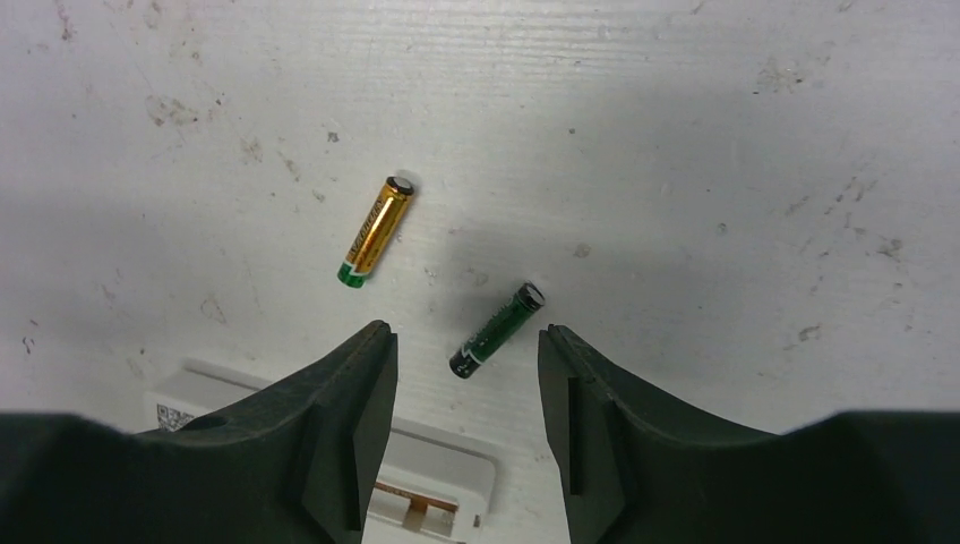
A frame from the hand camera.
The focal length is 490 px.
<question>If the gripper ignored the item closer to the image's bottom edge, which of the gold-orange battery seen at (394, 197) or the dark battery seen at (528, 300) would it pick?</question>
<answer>the gold-orange battery</answer>
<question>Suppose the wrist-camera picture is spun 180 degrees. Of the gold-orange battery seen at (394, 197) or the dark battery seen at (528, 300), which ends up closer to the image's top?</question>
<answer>the dark battery</answer>
